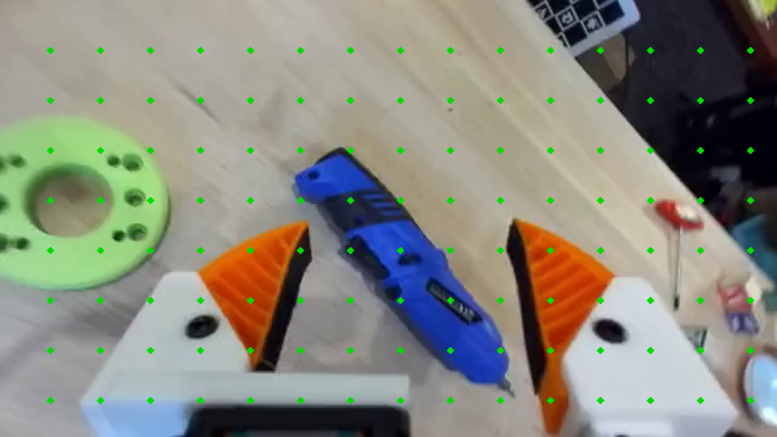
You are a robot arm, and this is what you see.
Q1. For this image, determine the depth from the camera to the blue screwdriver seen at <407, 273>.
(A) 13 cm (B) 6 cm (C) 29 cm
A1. C

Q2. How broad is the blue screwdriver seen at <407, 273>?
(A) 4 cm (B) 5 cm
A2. B

